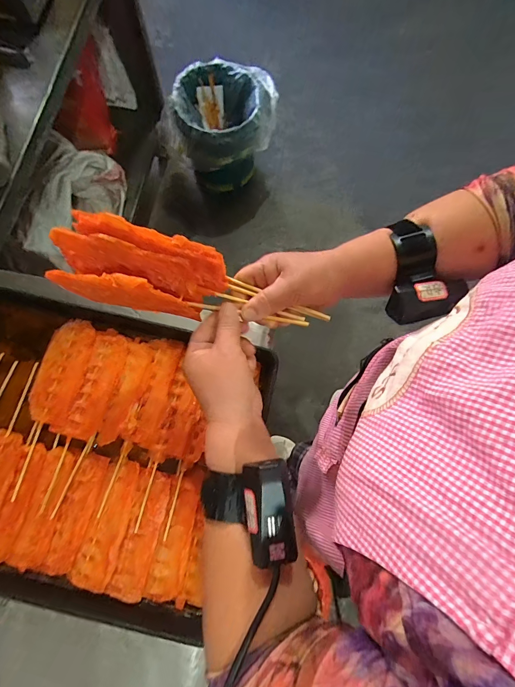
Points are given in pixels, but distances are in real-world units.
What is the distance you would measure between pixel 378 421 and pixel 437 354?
0.065 m

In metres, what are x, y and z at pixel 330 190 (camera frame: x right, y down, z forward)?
(0.362, -0.760, 1.682)

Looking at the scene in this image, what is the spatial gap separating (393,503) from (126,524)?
0.427 m

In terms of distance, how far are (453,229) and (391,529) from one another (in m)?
0.263

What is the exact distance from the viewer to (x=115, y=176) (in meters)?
1.124

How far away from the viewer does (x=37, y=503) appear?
49.3cm

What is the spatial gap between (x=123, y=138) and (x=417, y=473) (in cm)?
163.7

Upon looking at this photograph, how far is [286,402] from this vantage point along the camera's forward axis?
4.179 feet

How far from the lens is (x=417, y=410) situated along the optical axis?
0.769 ft

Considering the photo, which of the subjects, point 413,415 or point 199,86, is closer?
point 413,415

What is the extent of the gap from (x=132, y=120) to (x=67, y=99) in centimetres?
33.9

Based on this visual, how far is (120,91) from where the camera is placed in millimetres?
1259

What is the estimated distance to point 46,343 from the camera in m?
0.570

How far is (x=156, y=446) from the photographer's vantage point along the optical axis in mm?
513

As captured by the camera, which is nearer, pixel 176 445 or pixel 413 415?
pixel 413 415

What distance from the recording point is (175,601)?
0.474 metres

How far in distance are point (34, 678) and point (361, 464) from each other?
1.923 ft

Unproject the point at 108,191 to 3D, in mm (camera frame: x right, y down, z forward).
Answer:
(-508, -517, 1150)

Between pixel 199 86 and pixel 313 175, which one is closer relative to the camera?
pixel 199 86

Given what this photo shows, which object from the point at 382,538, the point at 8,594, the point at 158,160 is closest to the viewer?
the point at 382,538

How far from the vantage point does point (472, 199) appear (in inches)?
12.11

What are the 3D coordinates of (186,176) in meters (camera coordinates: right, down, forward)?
(-0.308, -0.731, 1.476)

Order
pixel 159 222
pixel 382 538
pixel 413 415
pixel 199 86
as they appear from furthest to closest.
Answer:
1. pixel 159 222
2. pixel 199 86
3. pixel 413 415
4. pixel 382 538
